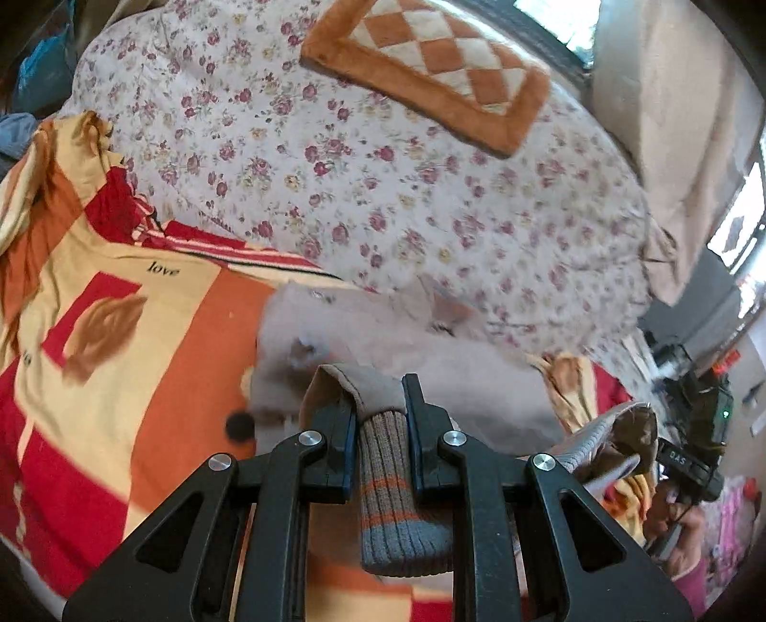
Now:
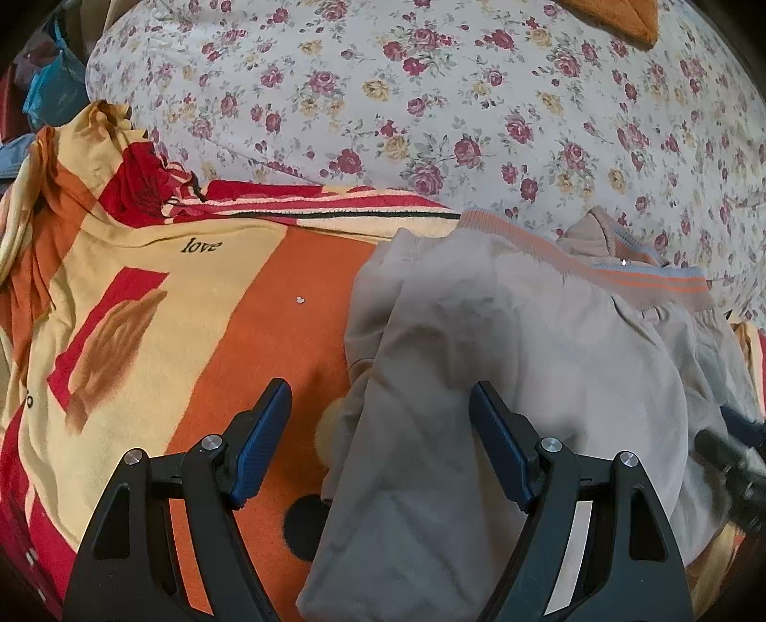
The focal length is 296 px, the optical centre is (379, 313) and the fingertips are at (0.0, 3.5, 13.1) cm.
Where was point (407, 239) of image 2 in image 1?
[293, 288]
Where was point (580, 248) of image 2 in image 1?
[405, 300]
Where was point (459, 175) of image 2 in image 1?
[332, 248]
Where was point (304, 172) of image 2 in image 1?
[235, 230]
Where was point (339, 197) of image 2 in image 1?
[255, 253]
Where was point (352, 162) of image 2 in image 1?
[267, 230]
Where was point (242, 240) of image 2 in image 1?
[191, 271]
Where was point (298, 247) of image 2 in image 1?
[228, 281]
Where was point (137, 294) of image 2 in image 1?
[118, 294]
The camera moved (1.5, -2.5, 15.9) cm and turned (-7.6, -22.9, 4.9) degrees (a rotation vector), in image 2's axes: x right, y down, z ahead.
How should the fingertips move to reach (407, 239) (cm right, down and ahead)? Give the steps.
Match in image 1: (293, 288)
Lens distortion: too large to triangulate
Depth by eye ~ 20.8 cm
Right of the camera ~ 2.0 cm
Down from the camera ~ -5.4 cm
From the fingertips = (right, down, depth) - fingertips = (2.0, -5.4, 20.8) - (0.0, 3.5, 13.1) = (2.0, -8.9, 7.7) cm
Is that point where the fingertips would close? no
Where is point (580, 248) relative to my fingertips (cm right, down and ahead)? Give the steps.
Match in image 1: (405, 300)
Lens distortion: too large to triangulate
Depth by eye ~ 22.1 cm
Right of the camera ~ 18.5 cm
Down from the camera ~ -6.0 cm
From the fingertips = (right, down, depth) - fingertips = (18.5, -6.0, 22.1) - (0.0, 3.5, 13.1) = (18.5, -9.5, 9.0) cm
Is that point where the fingertips would close? no
